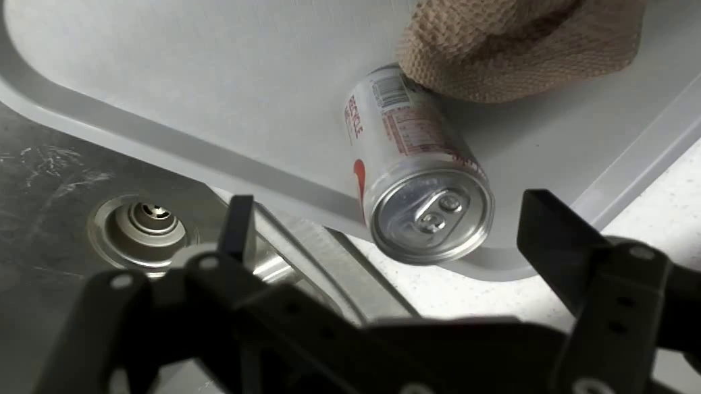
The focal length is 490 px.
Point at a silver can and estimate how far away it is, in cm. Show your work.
Location: (423, 165)
Edges: (357, 186), (466, 145)
Apparent size = √((466 − 357)² + (186 − 145)²) = 116 px
Physical size ≈ 5.1 cm
Depth = focal length × physical size / apparent size = 490 × 5.1 / 116 = 21.5 cm
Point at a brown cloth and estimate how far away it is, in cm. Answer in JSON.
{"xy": [527, 7], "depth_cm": 22.6}
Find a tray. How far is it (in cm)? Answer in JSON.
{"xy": [196, 34], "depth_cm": 27.2}
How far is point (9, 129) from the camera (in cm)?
45.7
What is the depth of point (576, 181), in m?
0.33
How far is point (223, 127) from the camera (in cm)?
30.3
